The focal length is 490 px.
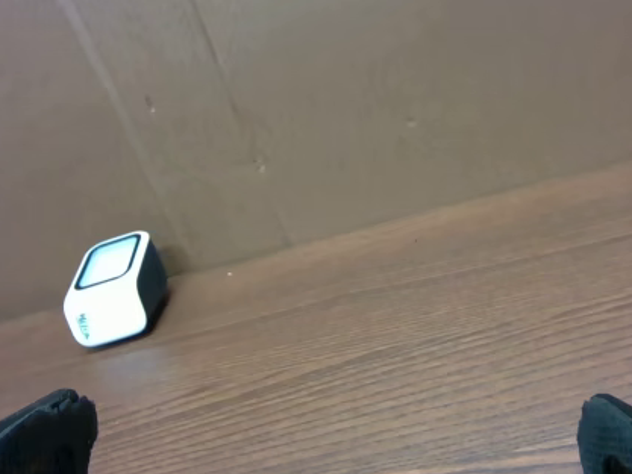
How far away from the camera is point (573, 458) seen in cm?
26.6

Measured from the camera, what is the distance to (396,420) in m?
0.34

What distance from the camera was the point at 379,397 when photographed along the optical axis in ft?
1.18

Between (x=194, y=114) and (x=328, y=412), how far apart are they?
40.2cm

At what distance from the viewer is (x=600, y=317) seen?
0.35 meters

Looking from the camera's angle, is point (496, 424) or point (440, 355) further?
point (440, 355)

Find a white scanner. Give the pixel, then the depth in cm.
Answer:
[115,290], 55.7 cm

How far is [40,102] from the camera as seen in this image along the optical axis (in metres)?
0.63

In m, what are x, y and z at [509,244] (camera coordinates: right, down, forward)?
(0.197, 0.008, 0.486)

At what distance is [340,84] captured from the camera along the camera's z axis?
1.875ft

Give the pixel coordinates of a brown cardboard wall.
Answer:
(319, 105)

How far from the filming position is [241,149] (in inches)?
24.40

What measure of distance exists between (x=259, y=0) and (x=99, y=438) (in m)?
0.47

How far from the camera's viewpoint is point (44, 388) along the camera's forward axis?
54.5 cm

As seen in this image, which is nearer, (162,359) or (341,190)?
(162,359)

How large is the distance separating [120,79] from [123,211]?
174 mm

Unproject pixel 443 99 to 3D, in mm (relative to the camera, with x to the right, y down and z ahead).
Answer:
(149, -161, 564)

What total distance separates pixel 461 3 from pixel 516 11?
2.33 inches
